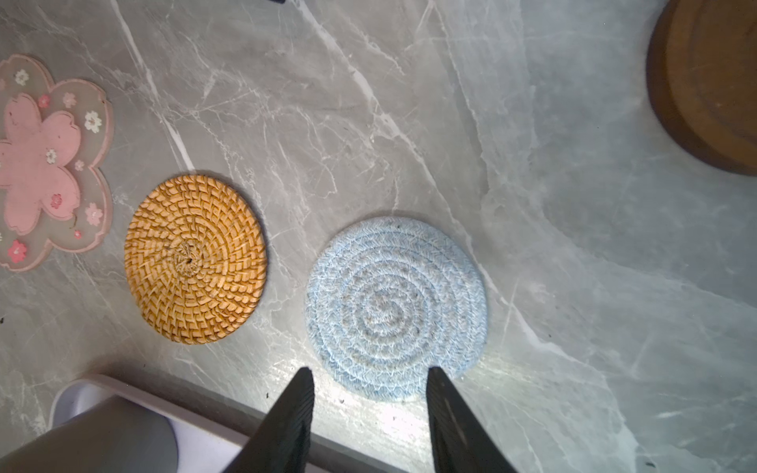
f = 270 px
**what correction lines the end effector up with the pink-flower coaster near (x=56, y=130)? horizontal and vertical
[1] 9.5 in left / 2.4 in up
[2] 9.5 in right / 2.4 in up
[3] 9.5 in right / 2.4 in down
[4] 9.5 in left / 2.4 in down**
1

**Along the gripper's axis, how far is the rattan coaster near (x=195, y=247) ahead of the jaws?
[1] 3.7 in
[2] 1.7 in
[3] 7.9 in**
1

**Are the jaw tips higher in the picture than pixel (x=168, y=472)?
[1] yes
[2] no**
1

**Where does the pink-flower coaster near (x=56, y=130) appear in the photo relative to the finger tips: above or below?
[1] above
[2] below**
1

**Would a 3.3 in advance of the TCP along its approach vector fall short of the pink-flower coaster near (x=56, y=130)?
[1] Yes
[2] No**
1

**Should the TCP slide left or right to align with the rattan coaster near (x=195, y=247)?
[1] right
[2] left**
2

